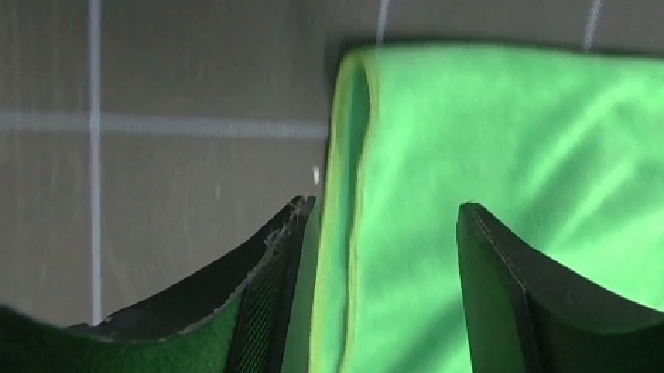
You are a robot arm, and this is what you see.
The gripper's remaining advance to be level with the green towel at pixel (660, 175) is 95 mm.
The left/right displacement of the green towel at pixel (660, 175) relative to the tool tip is 145 mm to the right.
